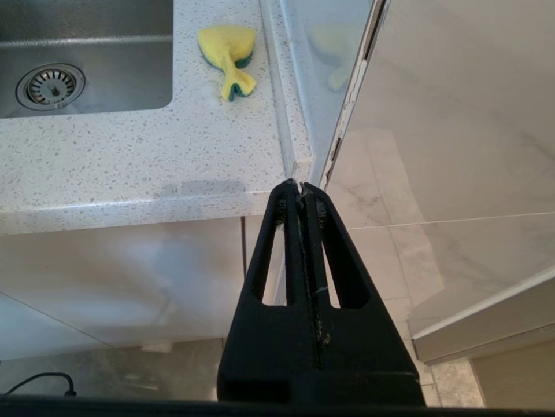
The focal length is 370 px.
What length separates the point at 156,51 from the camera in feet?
2.18

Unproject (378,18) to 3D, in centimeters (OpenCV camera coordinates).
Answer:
(4.3, -8.0, 15.7)

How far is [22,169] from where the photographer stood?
295 millimetres

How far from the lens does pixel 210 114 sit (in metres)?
0.34

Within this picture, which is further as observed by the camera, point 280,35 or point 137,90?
point 137,90

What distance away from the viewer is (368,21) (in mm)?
158

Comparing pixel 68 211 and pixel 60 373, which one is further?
pixel 60 373

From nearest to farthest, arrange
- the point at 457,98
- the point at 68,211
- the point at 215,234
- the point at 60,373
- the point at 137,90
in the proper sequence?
the point at 457,98 → the point at 68,211 → the point at 215,234 → the point at 137,90 → the point at 60,373

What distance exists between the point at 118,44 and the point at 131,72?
0.259ft

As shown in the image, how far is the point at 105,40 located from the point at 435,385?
1.17 meters

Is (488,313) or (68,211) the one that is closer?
(68,211)

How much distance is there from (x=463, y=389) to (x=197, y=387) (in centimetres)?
73.5

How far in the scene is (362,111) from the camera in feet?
0.68

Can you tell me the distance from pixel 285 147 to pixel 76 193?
171mm

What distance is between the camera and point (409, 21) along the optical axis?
0.16 metres

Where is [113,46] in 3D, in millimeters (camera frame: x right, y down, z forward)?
(-301, -295, 665)

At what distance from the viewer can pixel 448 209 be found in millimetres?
343

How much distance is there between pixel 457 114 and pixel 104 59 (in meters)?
0.63

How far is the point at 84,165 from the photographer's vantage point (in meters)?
0.30

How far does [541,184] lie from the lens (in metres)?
0.32

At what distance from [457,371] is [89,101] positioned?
1.14 metres

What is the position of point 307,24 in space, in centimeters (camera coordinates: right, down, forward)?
(2.1, -12.9, 26.0)

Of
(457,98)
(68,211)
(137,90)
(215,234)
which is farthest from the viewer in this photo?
(137,90)
